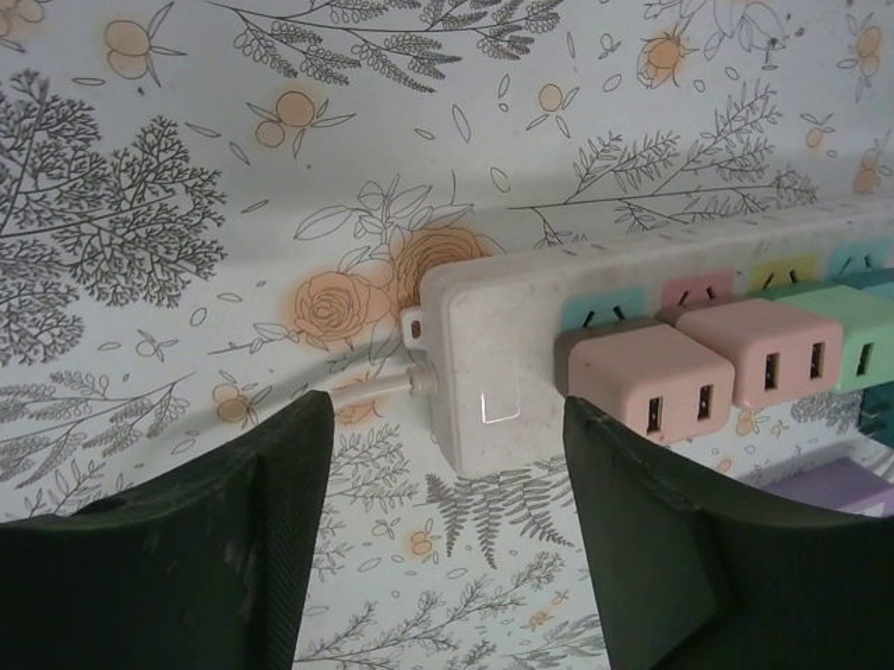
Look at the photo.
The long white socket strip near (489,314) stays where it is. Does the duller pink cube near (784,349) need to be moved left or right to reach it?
left
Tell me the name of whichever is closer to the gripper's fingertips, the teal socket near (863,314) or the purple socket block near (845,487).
teal socket
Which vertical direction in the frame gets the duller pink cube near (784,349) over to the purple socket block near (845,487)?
down
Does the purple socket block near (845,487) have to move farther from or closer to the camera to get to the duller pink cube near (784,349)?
closer
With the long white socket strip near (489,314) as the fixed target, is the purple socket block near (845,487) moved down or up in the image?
up
